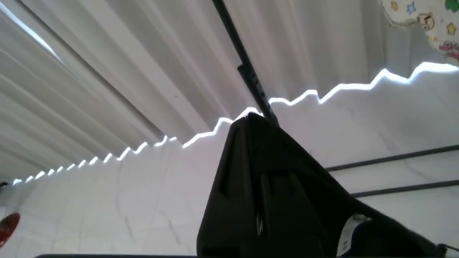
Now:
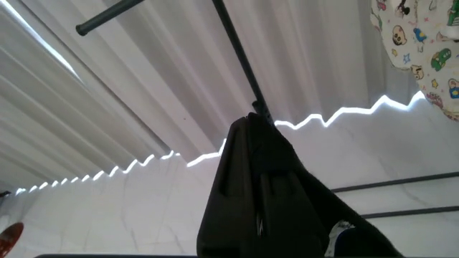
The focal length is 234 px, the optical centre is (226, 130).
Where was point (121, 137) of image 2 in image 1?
[112, 123]
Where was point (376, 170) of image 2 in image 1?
[377, 146]
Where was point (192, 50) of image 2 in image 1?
[178, 22]
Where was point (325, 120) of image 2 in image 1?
[321, 96]
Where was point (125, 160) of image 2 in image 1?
[118, 148]
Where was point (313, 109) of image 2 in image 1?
[309, 84]
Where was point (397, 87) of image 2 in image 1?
[398, 59]
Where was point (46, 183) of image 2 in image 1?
[42, 172]
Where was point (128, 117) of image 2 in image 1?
[117, 100]
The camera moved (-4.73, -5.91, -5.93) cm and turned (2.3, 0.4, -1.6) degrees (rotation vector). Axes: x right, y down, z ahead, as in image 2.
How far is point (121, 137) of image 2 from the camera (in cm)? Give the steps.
Same point in image 1: (112, 123)
Lens distortion: small
Without the rotation = (112, 123) rotated by (-2.3, -0.4, 1.6) degrees = (110, 129)
Parallax in x = 110 - 121 = -11 px
Pixels from centre = 110 - 226 = -116 px
Depth = (focal length * move right - pixels from centre * move ahead) / parallax = (234 * (-4.73) - (-116) * (-5.93)) / (-11) = (-1106.82 - 687.88) / (-11) = -1794.7 / (-11) = 163.2 cm
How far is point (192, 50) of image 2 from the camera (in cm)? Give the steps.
Same point in image 1: (178, 22)
Lens distortion: small
Without the rotation = (178, 22) rotated by (-2.3, -0.4, 1.6) degrees = (180, 32)
Parallax in y = 32 - 50 = -18 px
Pixels from centre = 32 - 130 = -98 px
Depth = (focal length * move down - pixels from centre * move ahead) / parallax = (234 * (-5.91) - (-98) * (-5.93)) / (-18) = (-1382.94 - 581.14) / (-18) = -1964.08 / (-18) = 109.1 cm
